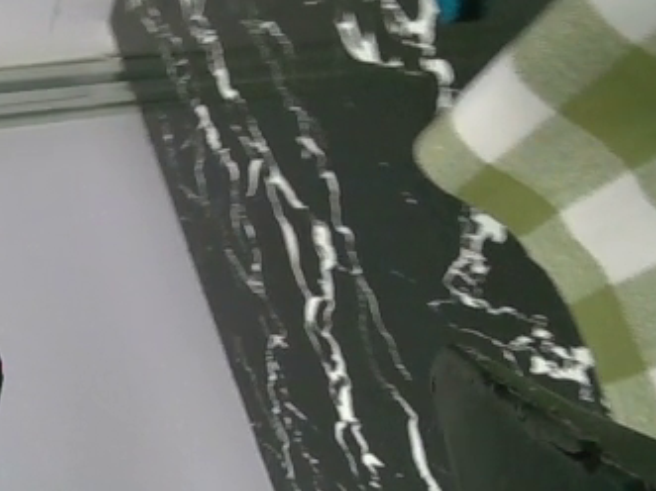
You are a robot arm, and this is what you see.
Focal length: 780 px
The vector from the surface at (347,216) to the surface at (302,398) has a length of 10.8 centimetres.
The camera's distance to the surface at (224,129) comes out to 39.8 centimetres.
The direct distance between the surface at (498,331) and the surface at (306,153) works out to 12.2 centimetres.
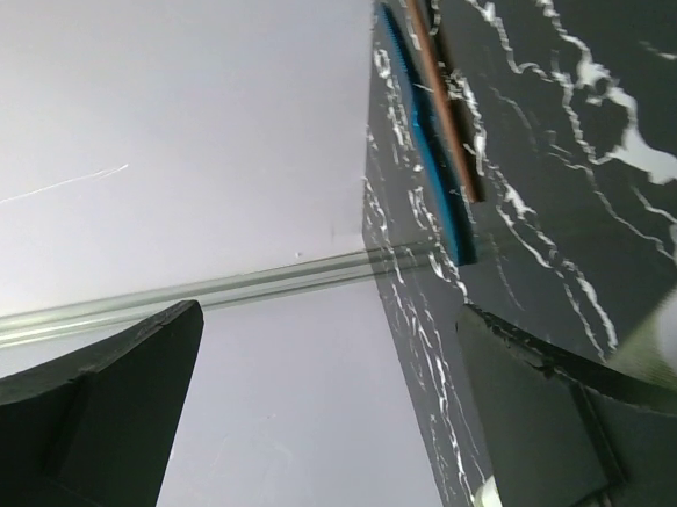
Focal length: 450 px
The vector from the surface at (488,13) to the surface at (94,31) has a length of 28.6 centimetres.
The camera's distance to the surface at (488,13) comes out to 19.2 centimetres.
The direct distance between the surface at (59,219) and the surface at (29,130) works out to 11.4 centimetres.
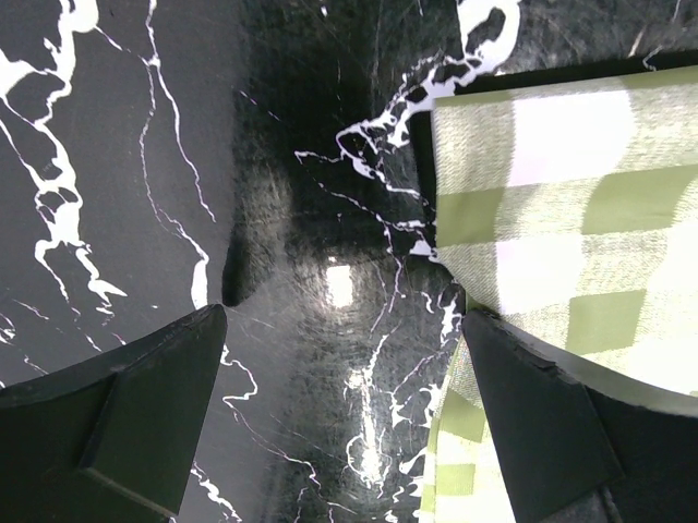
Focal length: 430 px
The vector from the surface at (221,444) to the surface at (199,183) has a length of 12.8 centimetres.
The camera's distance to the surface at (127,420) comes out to 8.5 centimetres.
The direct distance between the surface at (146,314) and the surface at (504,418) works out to 13.0 centimetres.
